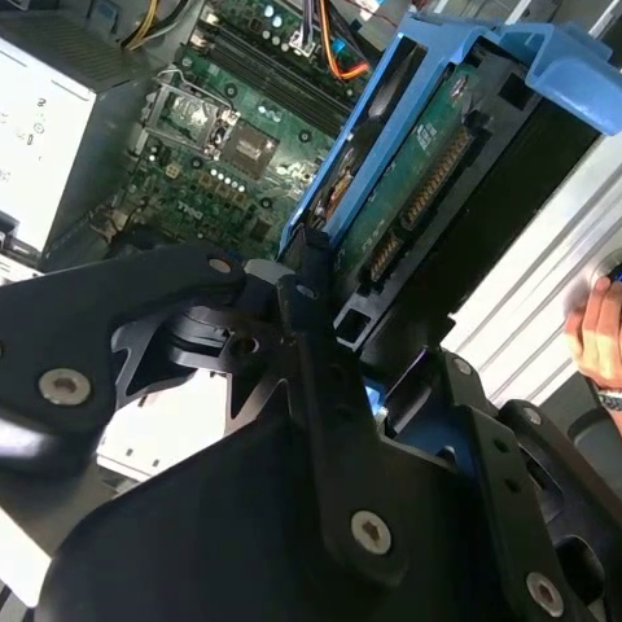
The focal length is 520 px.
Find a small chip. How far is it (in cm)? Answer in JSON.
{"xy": [250, 149], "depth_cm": 47.2}
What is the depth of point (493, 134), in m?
0.11
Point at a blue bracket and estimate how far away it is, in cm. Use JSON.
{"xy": [570, 71], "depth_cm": 9.8}
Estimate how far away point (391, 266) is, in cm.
12.7
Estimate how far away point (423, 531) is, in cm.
7.5
